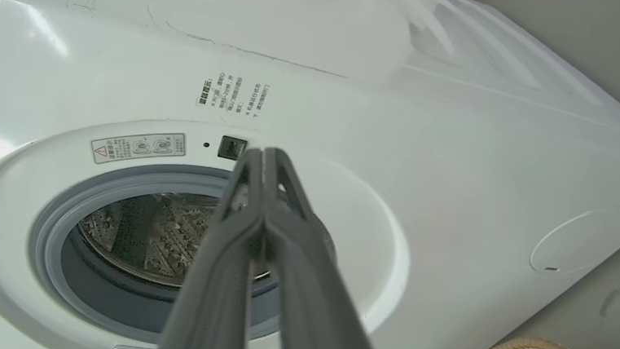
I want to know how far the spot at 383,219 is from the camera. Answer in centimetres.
43.4 centimetres
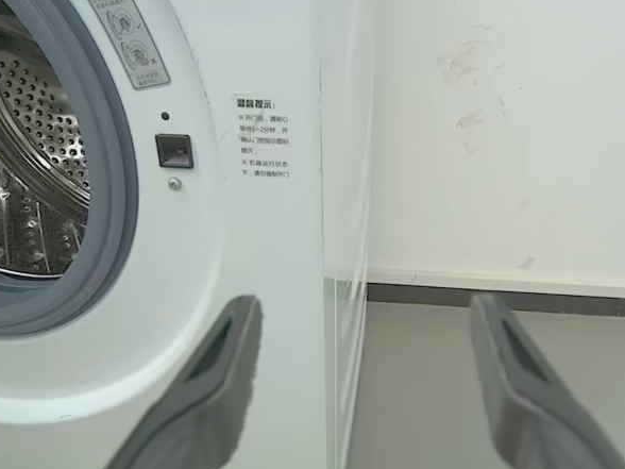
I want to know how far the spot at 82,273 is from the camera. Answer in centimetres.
41.6 centimetres
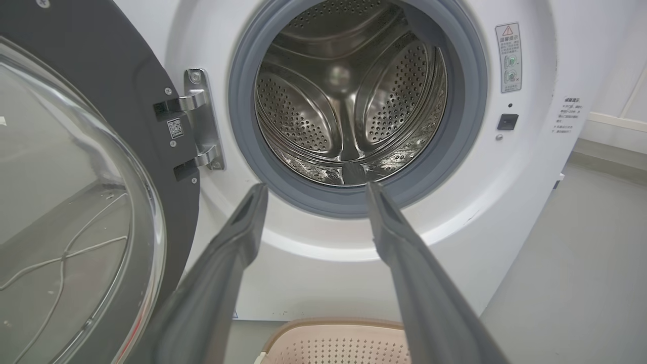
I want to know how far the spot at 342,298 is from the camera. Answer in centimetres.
50.8 centimetres
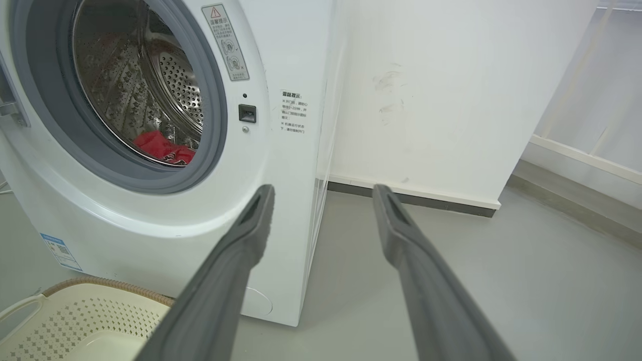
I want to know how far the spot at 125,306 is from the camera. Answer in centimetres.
46.5 centimetres
